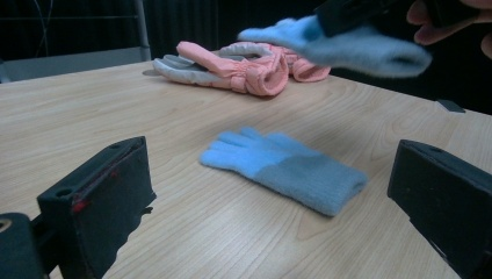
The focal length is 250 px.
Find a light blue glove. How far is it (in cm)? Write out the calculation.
Pixel: (270, 158)
Opposite edges: (218, 139), (354, 194)
Span in the image = √((354 − 218)² + (194 − 139)²) = 147 px
Real span ≈ 13.1 cm
Depth = focal length × real span ÷ span in the image = 250 × 13.1 ÷ 147 = 22.3 cm
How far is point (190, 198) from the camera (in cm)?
18.6
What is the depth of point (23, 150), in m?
0.229
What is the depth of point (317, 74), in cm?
45.1
